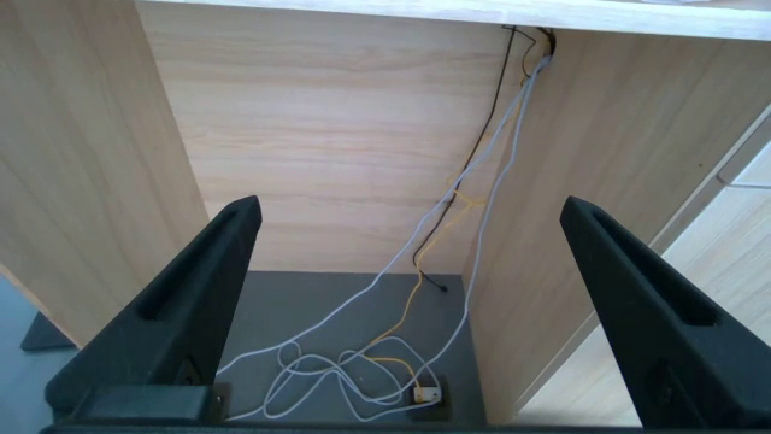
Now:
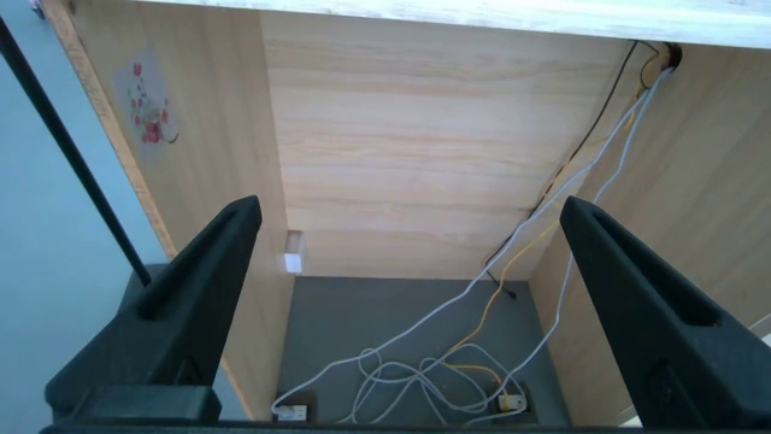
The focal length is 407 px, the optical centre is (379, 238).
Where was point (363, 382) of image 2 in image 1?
[278, 374]
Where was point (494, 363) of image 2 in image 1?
[415, 356]
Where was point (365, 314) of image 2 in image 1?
[291, 306]
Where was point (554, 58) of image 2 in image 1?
[438, 48]
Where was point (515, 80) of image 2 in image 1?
[403, 70]
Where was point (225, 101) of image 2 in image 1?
[64, 89]
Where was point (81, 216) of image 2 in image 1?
hidden
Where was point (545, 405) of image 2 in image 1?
[460, 398]
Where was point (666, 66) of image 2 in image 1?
[546, 54]
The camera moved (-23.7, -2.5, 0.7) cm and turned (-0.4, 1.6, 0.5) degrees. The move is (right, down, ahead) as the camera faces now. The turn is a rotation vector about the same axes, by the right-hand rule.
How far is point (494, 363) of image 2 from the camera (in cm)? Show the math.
Match in image 1: (415, 356)
Lens distortion: small
Without the rotation = (415, 356) rotated by (0.4, -1.6, -0.5) degrees = (405, 352)
Disparity in x = 405 - 494 = -89 px
Pixels from centre = 405 - 379 = 26 px
Depth = (focal length * move right - pixels from centre * move ahead) / disparity = (407 * (-23.7) - 26 * 0.7) / (-89) = (-9645.9 - 18.2) / (-89) = -9664.1 / (-89) = 108.6 cm
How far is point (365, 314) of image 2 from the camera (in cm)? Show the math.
Match in image 1: (291, 306)
Lens distortion: small
Without the rotation = (291, 306) rotated by (0.4, -1.6, -0.5) degrees = (280, 304)
Disparity in x = 280 - 365 = -85 px
Pixels from centre = 280 - 379 = -99 px
Depth = (focal length * move right - pixels from centre * move ahead) / disparity = (407 * (-23.7) - (-99) * 0.7) / (-85) = (-9645.9 - (-69.3)) / (-85) = -9576.6 / (-85) = 112.7 cm
